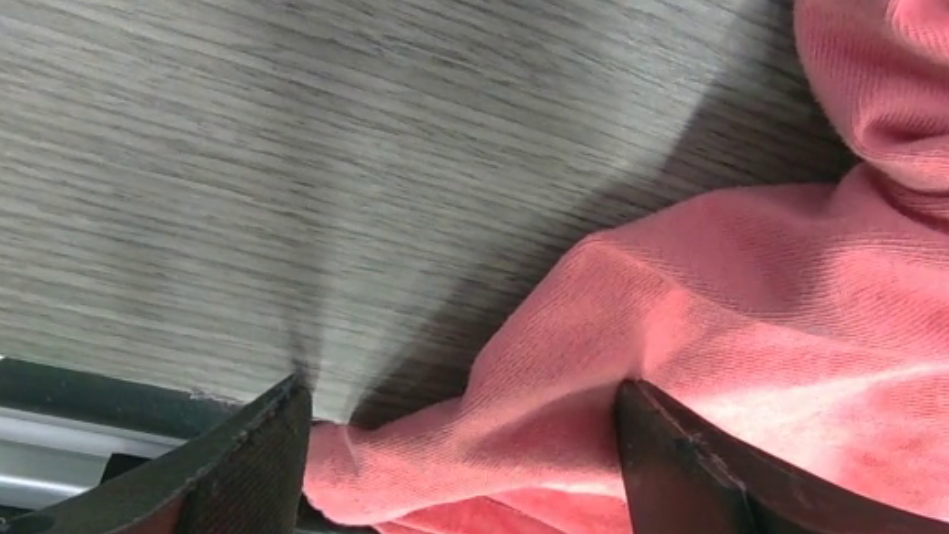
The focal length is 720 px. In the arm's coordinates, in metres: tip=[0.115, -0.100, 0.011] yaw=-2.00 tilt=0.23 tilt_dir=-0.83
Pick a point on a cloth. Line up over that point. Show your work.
Cloth: pixel (867, 324)
Going straight down, the gripper lands at: (468, 397)
Error right in the picture ≈ 0.059 m
Error up in the picture ≈ 0.038 m
Picture right, in the arm's axes = (cos(yaw), sin(yaw)) = (cos(-2.00), sin(-2.00)) = (-0.416, -0.909)
Picture up, in the arm's axes = (-sin(yaw), cos(yaw)) = (0.909, -0.416)
Move = error right * picture right + error up * picture up = 0.059 * (-0.416, -0.909) + 0.038 * (0.909, -0.416) = (0.010, -0.069) m
Goal = tip + move = (0.115, -0.100) + (0.010, -0.069) = (0.125, -0.169) m
Distance to move = sqrt(0.010^2 + (-0.069)^2) = 0.070 m
Lined up before moving (within 0.02 m)? 0.070 >= 0.02, so no
